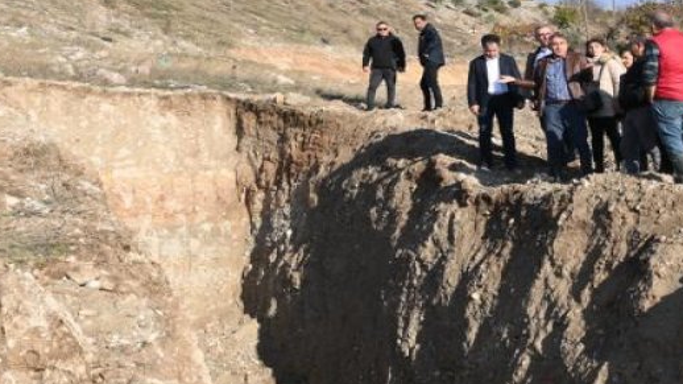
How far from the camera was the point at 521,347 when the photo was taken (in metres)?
8.29

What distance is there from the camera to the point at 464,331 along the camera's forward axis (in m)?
9.08

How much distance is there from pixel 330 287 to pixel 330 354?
796 millimetres

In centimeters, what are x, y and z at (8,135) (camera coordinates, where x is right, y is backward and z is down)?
(-373, -1377, -65)

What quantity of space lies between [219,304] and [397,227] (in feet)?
11.9

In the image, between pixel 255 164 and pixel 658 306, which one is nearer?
pixel 658 306

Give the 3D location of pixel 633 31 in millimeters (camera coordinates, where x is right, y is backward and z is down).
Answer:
(9087, -35850, -5007)

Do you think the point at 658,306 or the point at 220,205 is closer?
the point at 658,306

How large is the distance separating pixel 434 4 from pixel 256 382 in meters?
29.9

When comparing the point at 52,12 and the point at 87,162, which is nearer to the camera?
the point at 87,162

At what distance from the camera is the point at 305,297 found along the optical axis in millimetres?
12419

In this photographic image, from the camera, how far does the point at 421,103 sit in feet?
57.6

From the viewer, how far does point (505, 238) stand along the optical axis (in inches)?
360

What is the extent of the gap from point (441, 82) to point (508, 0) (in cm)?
2616

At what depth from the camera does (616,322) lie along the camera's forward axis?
753cm

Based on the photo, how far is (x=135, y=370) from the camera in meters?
8.83

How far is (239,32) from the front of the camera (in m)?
26.3

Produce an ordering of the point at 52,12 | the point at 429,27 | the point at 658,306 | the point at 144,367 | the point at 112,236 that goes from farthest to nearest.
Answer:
the point at 52,12
the point at 429,27
the point at 112,236
the point at 144,367
the point at 658,306

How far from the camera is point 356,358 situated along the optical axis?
427 inches

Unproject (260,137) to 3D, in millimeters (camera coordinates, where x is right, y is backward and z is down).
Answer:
(-978, -14629, -667)

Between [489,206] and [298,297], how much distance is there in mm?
3537

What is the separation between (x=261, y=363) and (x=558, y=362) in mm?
5283

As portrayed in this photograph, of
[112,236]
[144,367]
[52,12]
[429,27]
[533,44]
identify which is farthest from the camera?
[533,44]
